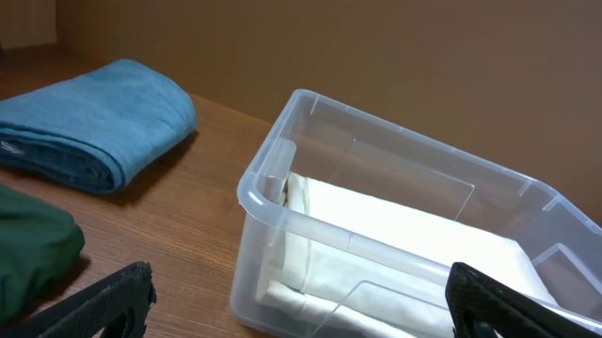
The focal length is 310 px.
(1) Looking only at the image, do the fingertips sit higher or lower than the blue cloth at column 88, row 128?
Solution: Lower.
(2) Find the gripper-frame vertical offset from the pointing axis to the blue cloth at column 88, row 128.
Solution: Down 3.0 centimeters.
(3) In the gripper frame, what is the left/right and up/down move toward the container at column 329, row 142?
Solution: Right 3.6 centimeters and down 8.3 centimeters.
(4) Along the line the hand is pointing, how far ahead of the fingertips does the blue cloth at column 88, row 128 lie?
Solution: About 23.6 centimeters.
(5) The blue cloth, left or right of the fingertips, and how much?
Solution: Left 22.8 centimeters.
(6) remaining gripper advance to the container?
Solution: About 33.1 centimeters.
